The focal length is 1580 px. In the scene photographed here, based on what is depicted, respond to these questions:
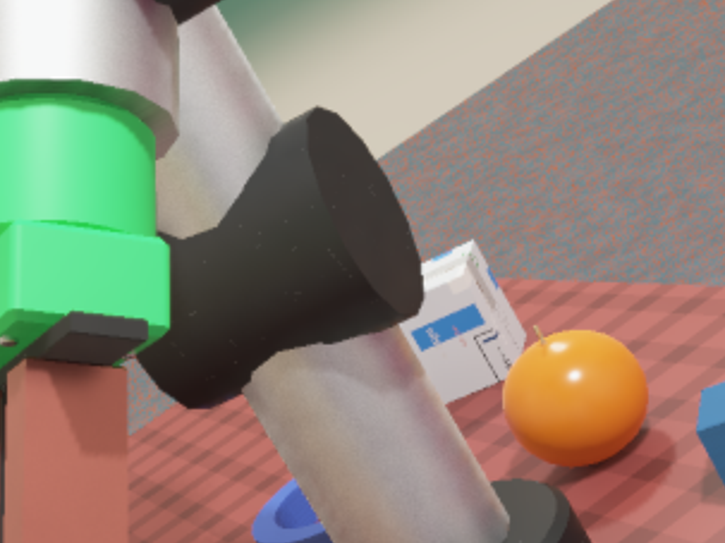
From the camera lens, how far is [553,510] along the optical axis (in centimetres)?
69.0

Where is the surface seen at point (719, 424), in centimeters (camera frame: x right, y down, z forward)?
(14.6, 6.4, 68.0)

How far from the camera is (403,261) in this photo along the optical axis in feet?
2.195

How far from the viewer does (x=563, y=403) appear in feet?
2.518

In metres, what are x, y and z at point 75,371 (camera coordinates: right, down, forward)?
(-0.073, 0.025, 0.398)

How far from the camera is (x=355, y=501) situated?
0.664 metres

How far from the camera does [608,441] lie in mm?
775

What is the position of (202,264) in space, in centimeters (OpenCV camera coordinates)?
(-6.3, -0.3, 62.9)

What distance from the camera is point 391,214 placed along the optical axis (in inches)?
26.87

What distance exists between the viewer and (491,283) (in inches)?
39.31

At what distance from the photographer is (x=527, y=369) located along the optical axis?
0.784m

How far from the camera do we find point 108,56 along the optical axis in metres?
0.418
